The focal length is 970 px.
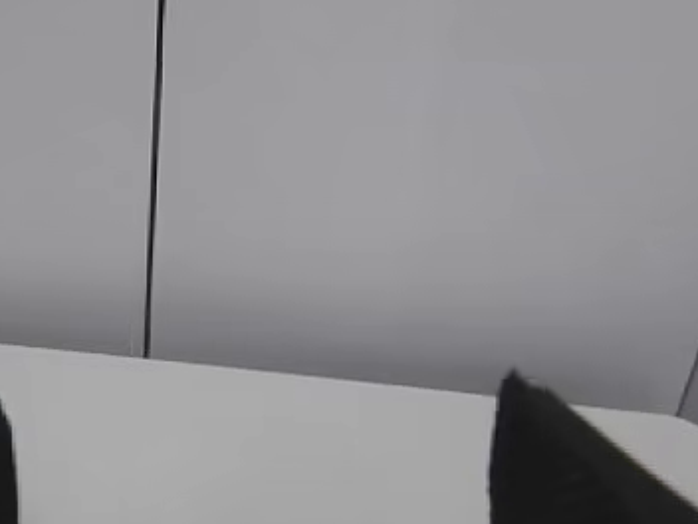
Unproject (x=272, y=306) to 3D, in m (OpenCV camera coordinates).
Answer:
(-0.051, 0.030, 0.653)

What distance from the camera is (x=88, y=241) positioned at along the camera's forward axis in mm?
620

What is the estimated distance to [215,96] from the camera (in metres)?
0.577

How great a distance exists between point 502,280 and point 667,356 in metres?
0.130

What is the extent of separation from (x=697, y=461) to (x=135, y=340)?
0.359 metres

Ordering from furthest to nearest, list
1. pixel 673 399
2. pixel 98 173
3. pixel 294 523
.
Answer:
pixel 673 399
pixel 98 173
pixel 294 523

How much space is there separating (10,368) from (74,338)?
0.076 meters

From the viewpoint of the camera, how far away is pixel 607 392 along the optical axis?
0.700 metres

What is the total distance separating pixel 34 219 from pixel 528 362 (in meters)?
0.346

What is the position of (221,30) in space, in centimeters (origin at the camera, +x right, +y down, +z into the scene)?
(-7.4, -13.4, 55.7)

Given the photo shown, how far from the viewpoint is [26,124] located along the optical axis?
57.9 cm

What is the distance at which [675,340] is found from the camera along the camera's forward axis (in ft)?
2.230

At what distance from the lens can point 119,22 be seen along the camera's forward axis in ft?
1.804

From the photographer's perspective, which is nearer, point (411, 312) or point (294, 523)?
point (294, 523)

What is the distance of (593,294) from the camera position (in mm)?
659

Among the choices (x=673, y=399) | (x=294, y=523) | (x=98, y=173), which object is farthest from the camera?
(x=673, y=399)

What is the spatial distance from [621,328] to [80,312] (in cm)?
36.5

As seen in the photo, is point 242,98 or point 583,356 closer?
point 242,98

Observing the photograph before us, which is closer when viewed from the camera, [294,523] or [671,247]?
[294,523]

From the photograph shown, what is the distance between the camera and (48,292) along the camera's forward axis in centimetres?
63.9

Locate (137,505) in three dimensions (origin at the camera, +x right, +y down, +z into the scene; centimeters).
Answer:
(-11.0, 12.7, 50.4)

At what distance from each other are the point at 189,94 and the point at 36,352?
19.0 centimetres

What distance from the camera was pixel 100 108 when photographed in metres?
0.575
